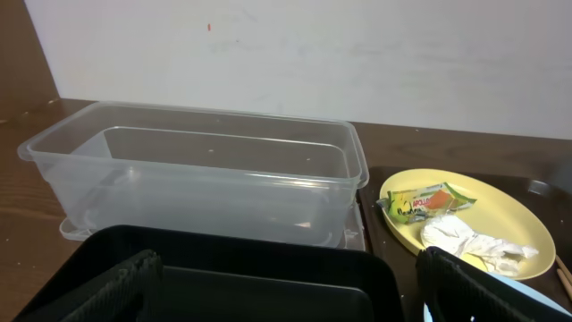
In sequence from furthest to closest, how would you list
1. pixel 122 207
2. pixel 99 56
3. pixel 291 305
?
pixel 99 56 > pixel 122 207 > pixel 291 305

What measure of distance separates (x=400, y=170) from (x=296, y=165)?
17.2cm

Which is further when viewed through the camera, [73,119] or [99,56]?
[99,56]

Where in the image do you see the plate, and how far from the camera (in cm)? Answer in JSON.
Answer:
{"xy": [501, 213], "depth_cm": 36.4}

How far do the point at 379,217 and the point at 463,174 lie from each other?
190 millimetres

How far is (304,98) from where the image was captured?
59.7 cm

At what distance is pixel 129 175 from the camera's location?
265 mm

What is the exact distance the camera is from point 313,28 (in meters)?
0.53

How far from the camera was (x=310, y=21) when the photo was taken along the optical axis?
1.722 feet

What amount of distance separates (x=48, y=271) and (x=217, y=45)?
1.462 ft

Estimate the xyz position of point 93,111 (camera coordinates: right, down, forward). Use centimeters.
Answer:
(-23.2, -6.0, 34.2)

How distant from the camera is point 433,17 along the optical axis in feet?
1.66

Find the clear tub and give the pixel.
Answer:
(193, 174)

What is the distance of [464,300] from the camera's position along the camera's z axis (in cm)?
7.3

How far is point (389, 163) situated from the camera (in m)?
0.47

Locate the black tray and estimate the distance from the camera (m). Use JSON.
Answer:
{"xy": [241, 277], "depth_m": 0.277}

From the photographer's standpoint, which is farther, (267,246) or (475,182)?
(475,182)

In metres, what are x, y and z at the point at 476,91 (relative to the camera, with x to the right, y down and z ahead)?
(0.368, -0.137, 0.561)

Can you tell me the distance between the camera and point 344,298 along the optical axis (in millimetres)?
265

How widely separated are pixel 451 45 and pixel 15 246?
693mm
